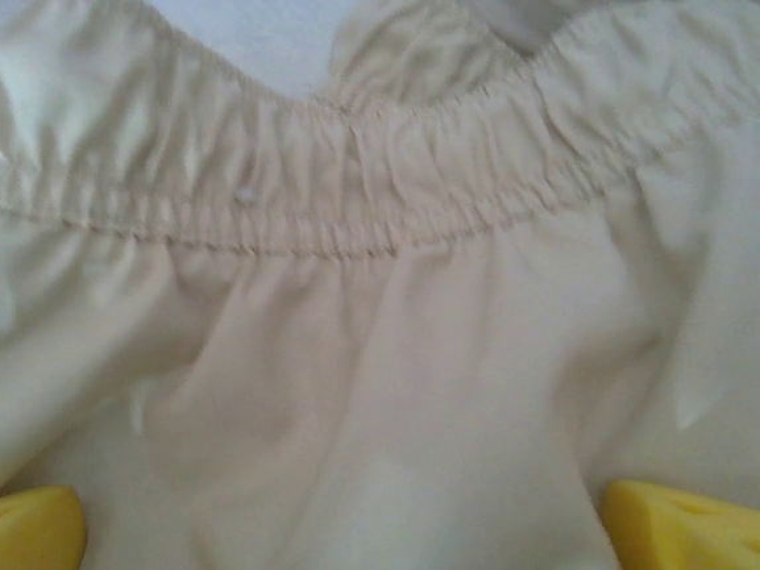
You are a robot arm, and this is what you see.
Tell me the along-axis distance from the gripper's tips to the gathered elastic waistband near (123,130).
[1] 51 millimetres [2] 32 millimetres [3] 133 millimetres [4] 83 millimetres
1

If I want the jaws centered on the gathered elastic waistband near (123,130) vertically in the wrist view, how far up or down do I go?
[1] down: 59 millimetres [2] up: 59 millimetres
2

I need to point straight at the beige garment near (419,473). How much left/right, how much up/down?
Right: 13 millimetres, then up: 9 millimetres.

